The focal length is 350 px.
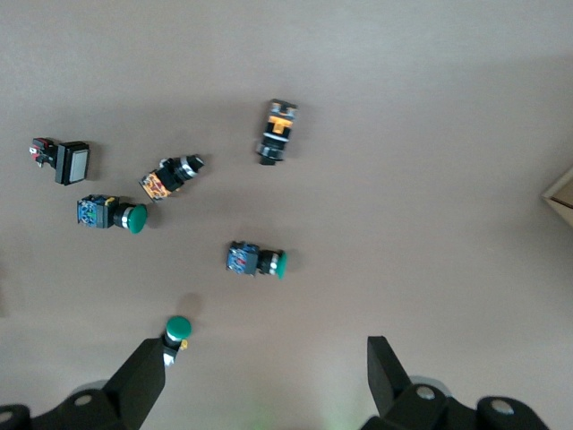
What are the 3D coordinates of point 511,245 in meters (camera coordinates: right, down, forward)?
(0.312, 0.041, 0.480)

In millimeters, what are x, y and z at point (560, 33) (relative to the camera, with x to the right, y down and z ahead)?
(301, -203, 382)

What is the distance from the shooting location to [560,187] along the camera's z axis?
437 millimetres

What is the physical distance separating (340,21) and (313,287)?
344 millimetres

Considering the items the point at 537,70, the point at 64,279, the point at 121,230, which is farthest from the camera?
the point at 64,279

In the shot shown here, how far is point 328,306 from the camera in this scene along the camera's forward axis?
521 millimetres

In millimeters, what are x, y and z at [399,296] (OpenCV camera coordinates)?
(165, 120, 513)

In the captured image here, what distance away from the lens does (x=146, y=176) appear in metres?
0.42

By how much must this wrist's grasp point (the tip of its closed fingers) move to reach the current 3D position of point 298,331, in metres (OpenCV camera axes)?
(0.026, 0.118, 0.375)

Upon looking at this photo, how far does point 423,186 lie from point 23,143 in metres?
0.51

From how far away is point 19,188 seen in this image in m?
0.46

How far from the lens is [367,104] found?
412mm

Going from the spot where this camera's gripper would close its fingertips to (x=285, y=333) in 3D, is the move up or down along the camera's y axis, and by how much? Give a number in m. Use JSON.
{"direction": "down", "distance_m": 0.123}

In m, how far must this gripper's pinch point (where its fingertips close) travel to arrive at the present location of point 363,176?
0.32

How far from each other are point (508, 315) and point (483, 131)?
0.958ft

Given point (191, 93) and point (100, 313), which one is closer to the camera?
point (191, 93)

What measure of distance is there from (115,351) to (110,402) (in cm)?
52.6

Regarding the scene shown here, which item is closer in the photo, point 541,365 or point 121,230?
point 121,230

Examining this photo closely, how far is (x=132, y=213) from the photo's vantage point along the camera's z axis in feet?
1.44

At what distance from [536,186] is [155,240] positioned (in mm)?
516

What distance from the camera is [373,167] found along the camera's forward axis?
440mm

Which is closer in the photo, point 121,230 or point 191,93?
point 191,93

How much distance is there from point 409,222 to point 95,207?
1.344 ft

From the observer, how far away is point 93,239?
48.3 cm

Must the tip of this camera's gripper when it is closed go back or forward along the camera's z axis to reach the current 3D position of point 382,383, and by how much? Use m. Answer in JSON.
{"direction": "back", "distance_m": 0.040}

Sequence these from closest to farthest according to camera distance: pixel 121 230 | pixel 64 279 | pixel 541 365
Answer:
pixel 121 230 → pixel 64 279 → pixel 541 365

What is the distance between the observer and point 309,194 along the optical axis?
1.493 ft
